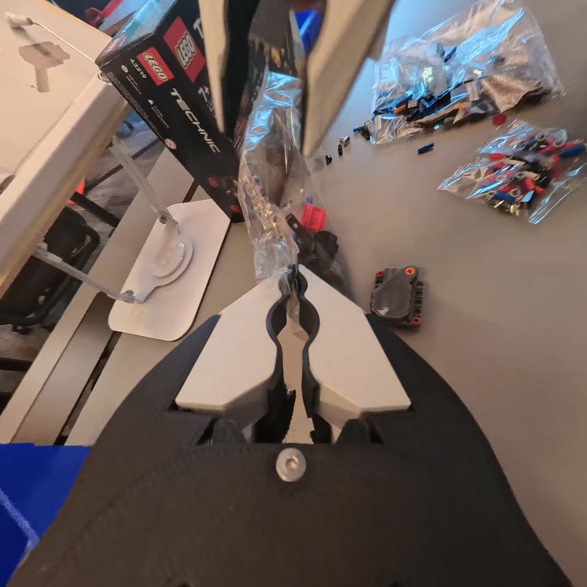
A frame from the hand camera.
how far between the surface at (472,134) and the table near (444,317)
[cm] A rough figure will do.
~21 centimeters.
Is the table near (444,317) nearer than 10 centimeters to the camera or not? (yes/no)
No.
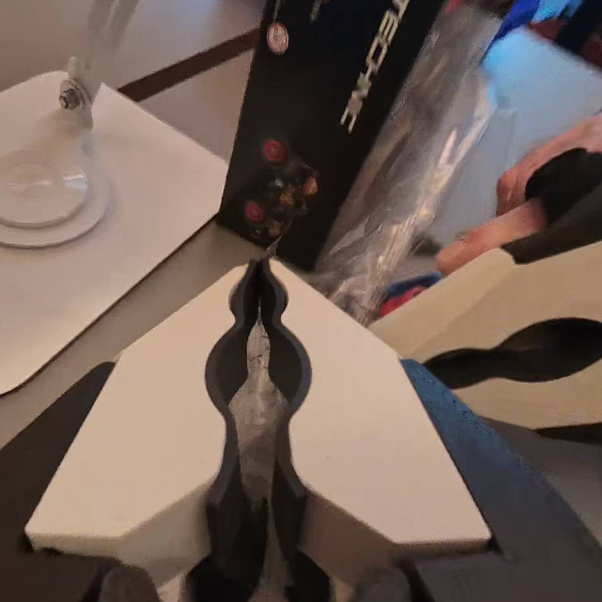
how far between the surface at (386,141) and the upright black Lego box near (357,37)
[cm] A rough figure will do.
~6 centimeters.
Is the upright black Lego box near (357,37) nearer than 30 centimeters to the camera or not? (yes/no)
Yes.
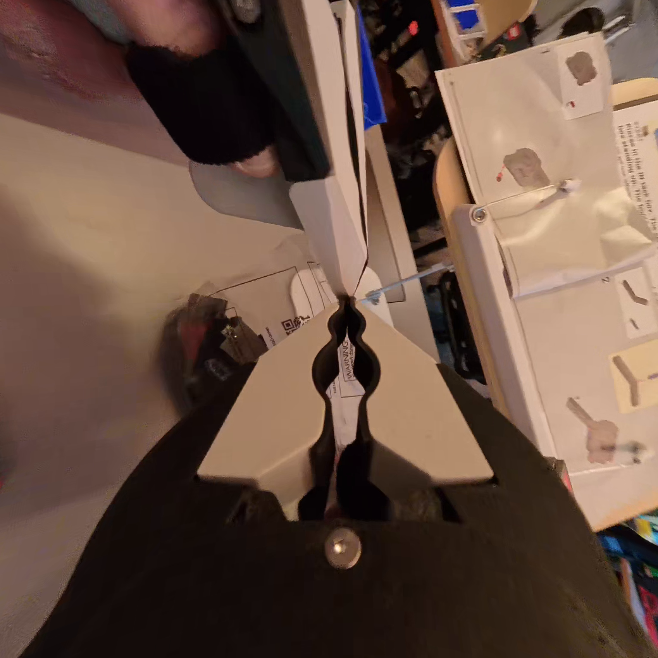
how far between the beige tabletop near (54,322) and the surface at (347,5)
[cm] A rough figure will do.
~21 centimeters.
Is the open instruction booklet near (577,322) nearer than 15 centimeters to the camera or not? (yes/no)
No.
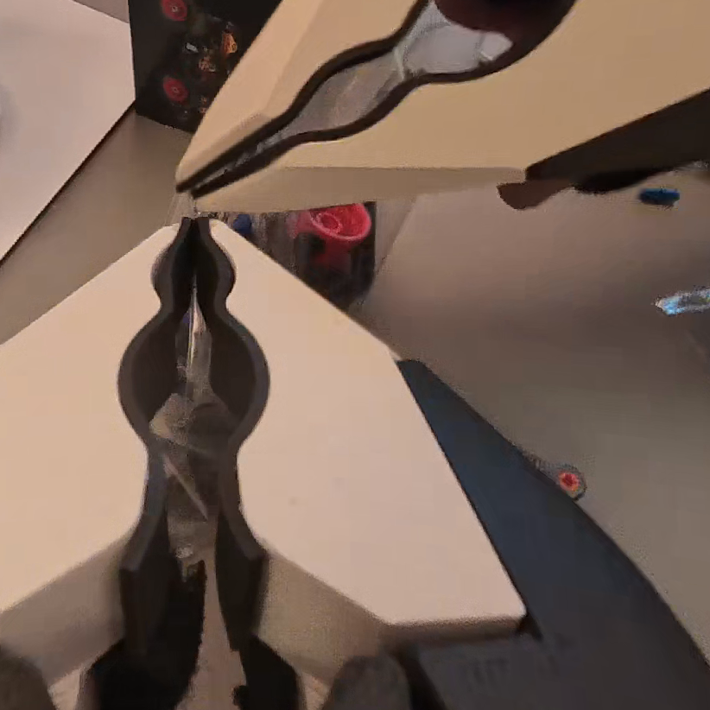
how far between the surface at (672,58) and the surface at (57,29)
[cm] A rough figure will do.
~32 centimeters.
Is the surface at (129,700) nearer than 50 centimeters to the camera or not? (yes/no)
Yes.
